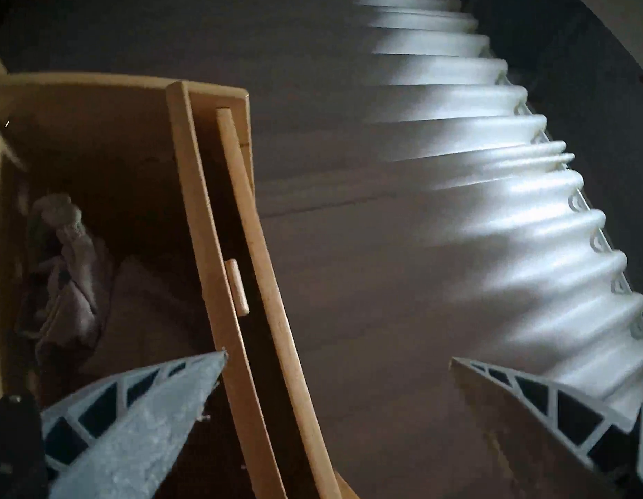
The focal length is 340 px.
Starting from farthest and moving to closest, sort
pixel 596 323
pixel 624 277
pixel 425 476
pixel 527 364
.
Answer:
pixel 624 277 > pixel 596 323 > pixel 527 364 > pixel 425 476

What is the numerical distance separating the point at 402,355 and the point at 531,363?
532mm

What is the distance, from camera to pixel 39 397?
223 mm

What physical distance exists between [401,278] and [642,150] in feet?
5.671

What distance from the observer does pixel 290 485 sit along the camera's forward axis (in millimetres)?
215

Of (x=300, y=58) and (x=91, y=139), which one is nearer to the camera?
(x=91, y=139)

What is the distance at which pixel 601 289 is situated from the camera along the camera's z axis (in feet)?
4.494

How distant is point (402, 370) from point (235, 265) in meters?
0.953

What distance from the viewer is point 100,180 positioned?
34.6 centimetres

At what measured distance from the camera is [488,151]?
1.490 meters

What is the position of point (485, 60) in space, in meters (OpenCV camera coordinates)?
(0.942, -1.101, 1.804)

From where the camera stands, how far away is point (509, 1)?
2.029m

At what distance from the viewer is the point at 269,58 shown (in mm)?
1436

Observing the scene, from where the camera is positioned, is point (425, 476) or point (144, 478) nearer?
point (144, 478)

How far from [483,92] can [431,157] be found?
634mm

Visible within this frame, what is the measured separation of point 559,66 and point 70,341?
2850 mm

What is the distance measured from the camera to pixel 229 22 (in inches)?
58.14

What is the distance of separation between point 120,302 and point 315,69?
147.3cm

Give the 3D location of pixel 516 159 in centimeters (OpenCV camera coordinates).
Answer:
(92.4, -43.4, 150.7)

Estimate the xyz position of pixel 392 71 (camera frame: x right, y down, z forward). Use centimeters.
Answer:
(34.3, -87.3, 159.2)

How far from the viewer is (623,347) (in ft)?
4.186

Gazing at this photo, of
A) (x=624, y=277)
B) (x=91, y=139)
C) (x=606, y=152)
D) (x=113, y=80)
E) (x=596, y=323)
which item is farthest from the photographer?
(x=606, y=152)

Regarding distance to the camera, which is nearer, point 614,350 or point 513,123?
point 614,350
